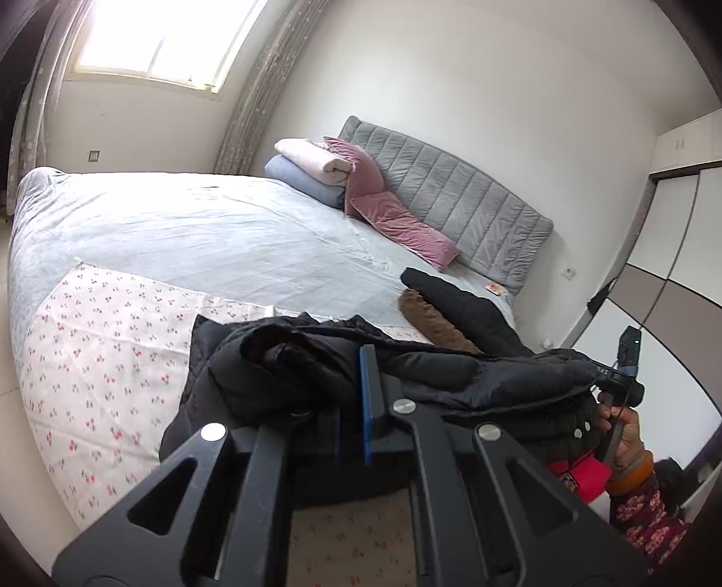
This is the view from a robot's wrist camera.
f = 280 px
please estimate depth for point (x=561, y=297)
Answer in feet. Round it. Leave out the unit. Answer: 5
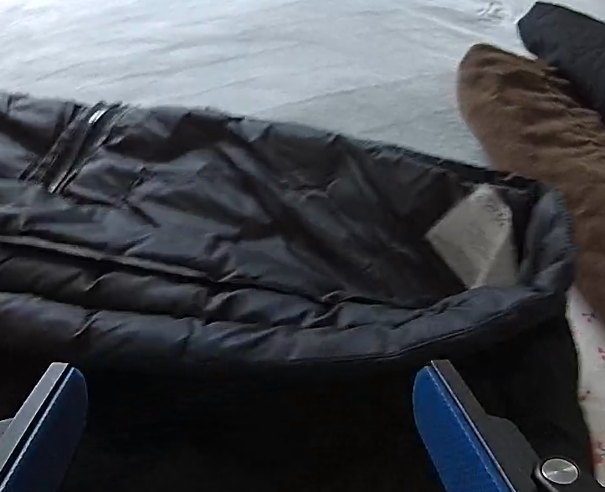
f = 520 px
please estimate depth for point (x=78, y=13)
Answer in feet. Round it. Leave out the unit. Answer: 2
